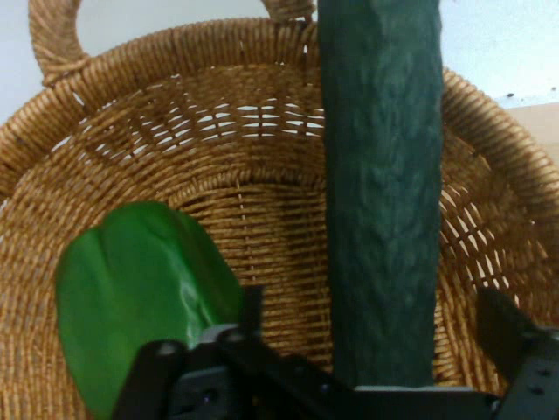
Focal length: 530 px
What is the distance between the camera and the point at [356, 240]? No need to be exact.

The depth is 7 in.

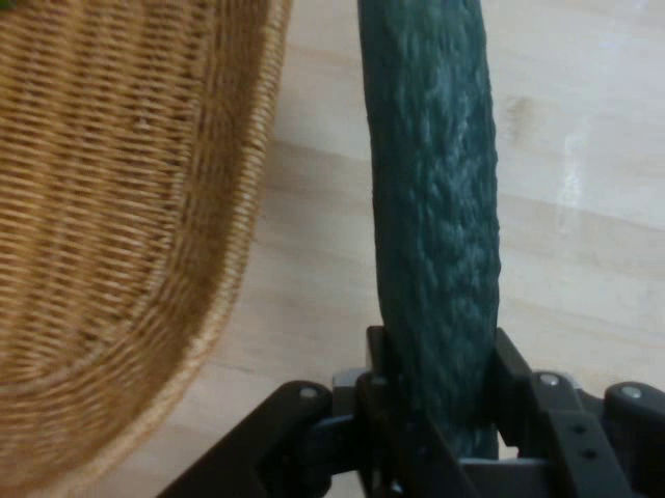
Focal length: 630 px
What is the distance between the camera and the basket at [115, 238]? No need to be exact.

The depth is 12 in.

